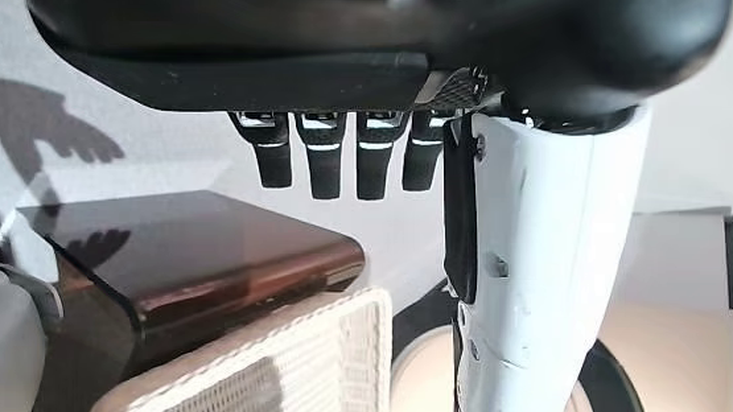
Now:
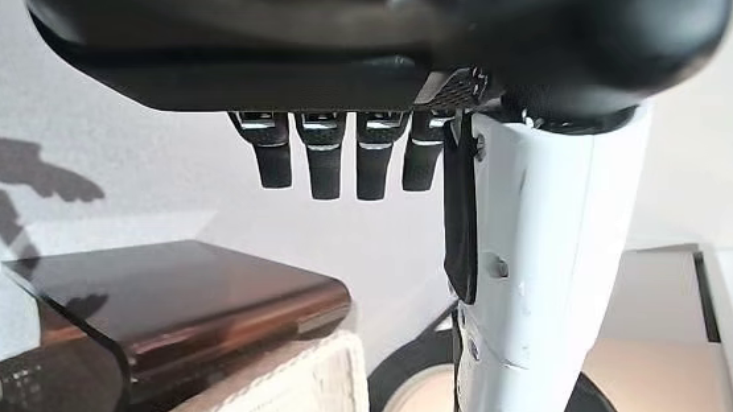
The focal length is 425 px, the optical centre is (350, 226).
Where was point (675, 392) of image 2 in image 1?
[689, 358]
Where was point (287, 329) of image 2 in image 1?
[304, 285]
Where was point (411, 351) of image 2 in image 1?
[420, 309]
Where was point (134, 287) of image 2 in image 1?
[148, 238]
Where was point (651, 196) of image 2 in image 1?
[685, 156]
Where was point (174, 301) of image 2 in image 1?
[189, 255]
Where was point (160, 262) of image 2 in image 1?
[175, 212]
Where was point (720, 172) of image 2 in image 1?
out of view
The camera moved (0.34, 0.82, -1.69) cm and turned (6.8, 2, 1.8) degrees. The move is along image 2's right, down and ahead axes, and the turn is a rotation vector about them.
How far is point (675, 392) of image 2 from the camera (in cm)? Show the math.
In image 1: (689, 358)
Lens distortion: small
Corrected for the turn = (689, 358) rotated by (-6.8, -2, -1.8) degrees = (684, 400)
Shift in x = 684 − 675 = 9 px, too small to triangulate
Estimated depth ≈ 76.9 cm
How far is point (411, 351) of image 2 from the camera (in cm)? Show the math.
In image 1: (420, 309)
Lens distortion: small
Corrected for the turn = (420, 309) rotated by (-6.8, -2, -1.8) degrees = (410, 360)
Shift in y = 360 − 351 = 9 px, too small to triangulate
Estimated depth ≈ 68.4 cm
